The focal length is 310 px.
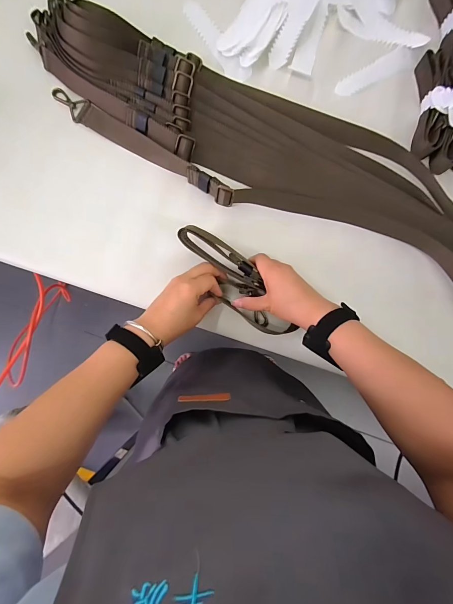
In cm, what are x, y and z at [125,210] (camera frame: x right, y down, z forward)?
(-16.5, -15.0, 50.1)

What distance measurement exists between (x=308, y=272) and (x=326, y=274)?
29 mm

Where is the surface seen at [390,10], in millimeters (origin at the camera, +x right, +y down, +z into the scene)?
(315, -559, 572)

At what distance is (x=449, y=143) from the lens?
0.512 meters

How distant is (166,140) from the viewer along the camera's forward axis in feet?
1.582

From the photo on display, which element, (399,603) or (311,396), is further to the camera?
(311,396)

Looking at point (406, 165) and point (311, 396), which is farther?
point (311, 396)

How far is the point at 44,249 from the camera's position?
478mm

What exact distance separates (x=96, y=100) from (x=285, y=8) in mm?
380

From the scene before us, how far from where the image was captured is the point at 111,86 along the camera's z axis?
48.1 cm

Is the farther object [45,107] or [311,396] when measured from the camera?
[311,396]

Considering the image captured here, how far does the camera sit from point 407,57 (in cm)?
56.1

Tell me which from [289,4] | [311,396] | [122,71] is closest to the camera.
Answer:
[122,71]

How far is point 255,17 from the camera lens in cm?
54.1

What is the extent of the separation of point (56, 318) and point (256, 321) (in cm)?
111.9

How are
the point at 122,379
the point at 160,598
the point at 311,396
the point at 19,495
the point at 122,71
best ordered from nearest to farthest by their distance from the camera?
the point at 160,598
the point at 19,495
the point at 122,379
the point at 122,71
the point at 311,396

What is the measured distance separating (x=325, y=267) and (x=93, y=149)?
428mm

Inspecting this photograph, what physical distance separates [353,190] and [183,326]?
0.343 meters

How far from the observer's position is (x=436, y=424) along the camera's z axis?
26.9 centimetres

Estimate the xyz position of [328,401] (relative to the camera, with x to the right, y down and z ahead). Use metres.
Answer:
(0.236, 0.229, 0.706)

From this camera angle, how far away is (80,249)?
493 mm

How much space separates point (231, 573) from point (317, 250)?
1.425ft

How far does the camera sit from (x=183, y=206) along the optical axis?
50.2 cm
